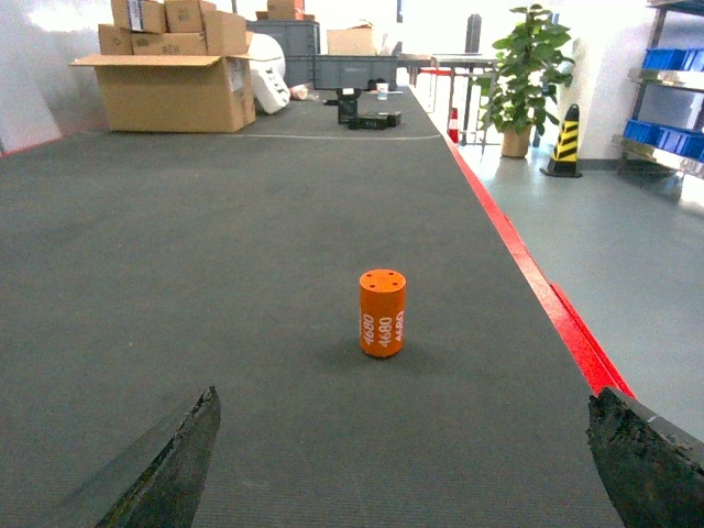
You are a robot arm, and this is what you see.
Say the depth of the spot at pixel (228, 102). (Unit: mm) Looks like 1490 mm.
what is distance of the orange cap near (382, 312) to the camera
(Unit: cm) Somewhere near 41.5 cm.
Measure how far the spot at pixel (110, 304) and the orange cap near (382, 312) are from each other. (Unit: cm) Just about 34.6 cm.
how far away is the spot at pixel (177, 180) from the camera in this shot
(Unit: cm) 102.0 cm or so.
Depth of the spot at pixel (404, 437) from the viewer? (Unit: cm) Depth: 35.5 cm.
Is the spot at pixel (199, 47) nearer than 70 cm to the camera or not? no
